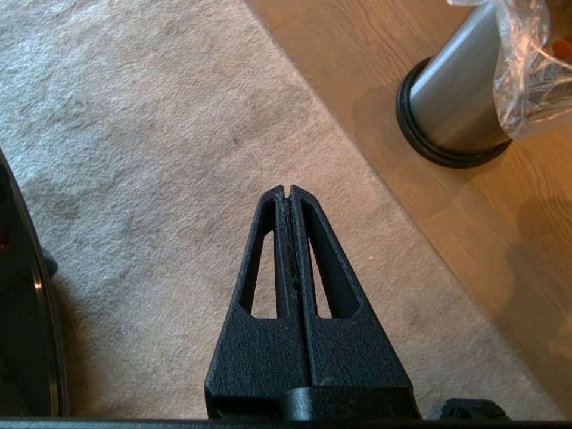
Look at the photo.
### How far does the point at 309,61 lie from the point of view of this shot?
79.4 cm

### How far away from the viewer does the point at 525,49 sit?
44.6 cm

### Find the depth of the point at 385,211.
73.5 cm

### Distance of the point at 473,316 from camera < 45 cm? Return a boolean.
false

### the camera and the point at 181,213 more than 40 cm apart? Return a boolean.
true

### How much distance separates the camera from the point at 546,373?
70.4 cm

